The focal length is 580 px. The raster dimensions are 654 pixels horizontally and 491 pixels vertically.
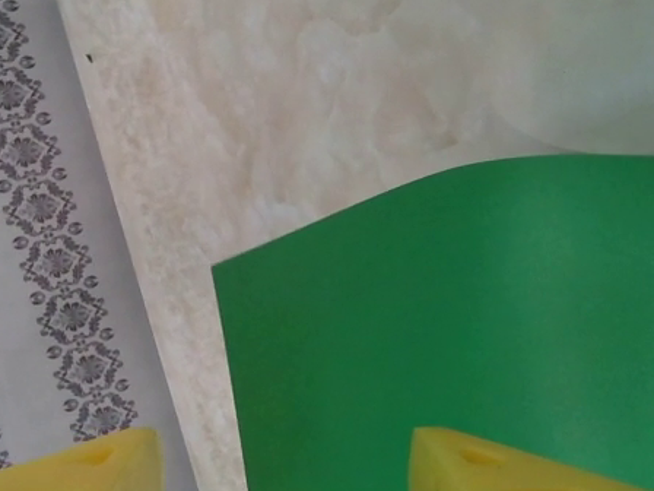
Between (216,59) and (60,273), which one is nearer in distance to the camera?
(216,59)

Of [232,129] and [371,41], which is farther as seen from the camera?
[232,129]

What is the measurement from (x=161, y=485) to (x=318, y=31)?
6.26 inches

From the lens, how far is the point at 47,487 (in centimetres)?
6.8

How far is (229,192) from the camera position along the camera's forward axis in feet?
1.00

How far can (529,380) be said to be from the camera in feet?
0.48

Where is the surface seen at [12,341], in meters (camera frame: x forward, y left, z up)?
(0.545, 0.311, -0.095)

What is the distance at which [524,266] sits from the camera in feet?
0.46

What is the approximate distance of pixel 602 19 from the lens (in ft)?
0.39

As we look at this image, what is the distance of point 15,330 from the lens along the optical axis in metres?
0.55

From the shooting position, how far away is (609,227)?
0.13 meters

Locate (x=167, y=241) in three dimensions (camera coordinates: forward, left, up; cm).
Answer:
(44.0, 12.5, 0.3)

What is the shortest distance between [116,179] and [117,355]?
0.637 feet

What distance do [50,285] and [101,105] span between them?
0.635 ft

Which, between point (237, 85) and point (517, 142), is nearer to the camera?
point (517, 142)

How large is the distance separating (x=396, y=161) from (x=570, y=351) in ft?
0.25

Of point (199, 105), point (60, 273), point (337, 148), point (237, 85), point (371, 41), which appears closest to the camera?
point (371, 41)

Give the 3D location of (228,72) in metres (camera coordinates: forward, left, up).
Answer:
(0.267, 0.047, 0.082)

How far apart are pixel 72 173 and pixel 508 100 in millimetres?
522

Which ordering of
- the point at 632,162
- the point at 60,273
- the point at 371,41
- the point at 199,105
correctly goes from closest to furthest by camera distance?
the point at 632,162 → the point at 371,41 → the point at 199,105 → the point at 60,273

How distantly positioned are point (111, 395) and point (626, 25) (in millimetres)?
593

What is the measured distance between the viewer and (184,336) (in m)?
0.47

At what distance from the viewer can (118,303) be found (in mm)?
594
